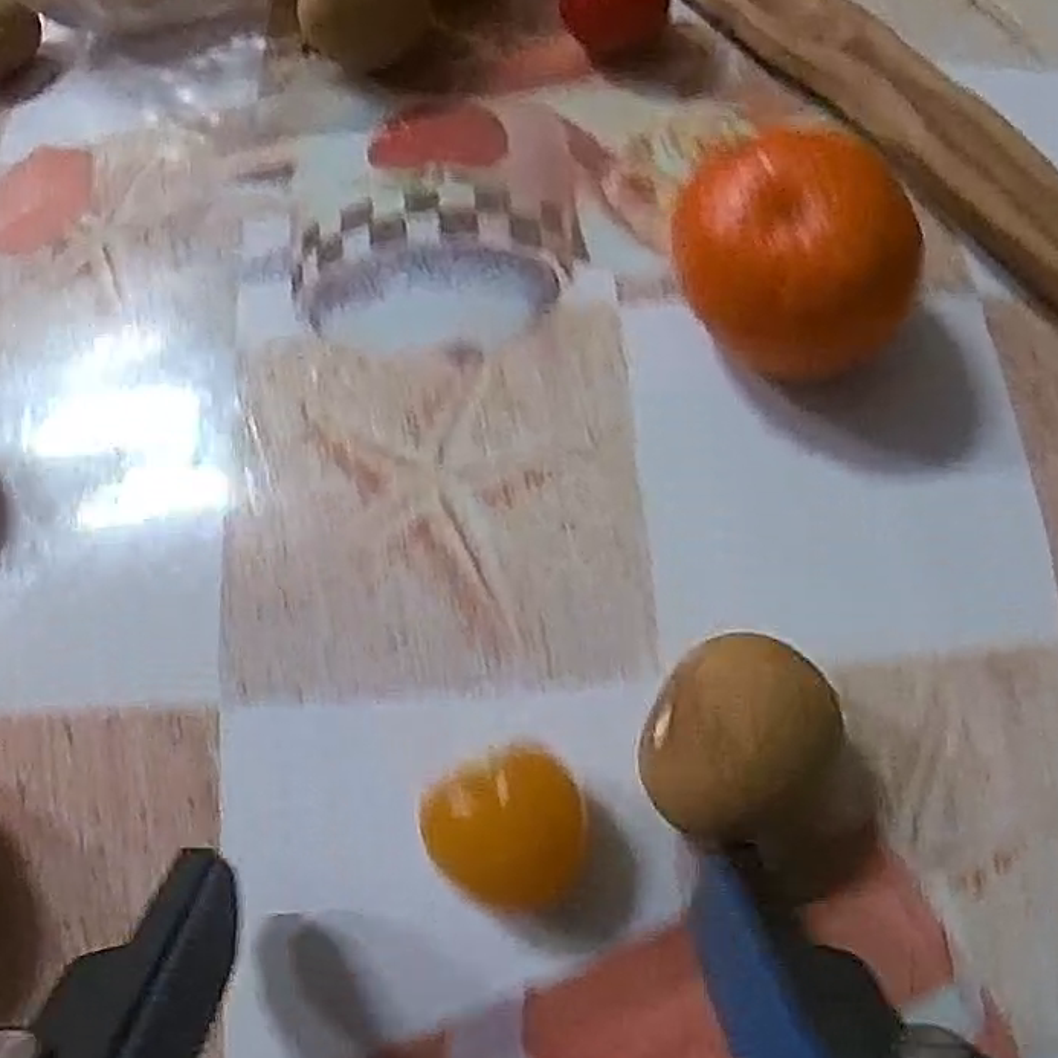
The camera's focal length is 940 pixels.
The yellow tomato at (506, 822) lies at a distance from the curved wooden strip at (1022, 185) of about 14.3 cm.
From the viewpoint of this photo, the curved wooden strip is 13.4 cm away.
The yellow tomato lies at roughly 11.5 cm from the camera.
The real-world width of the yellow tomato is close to 2.1 cm.
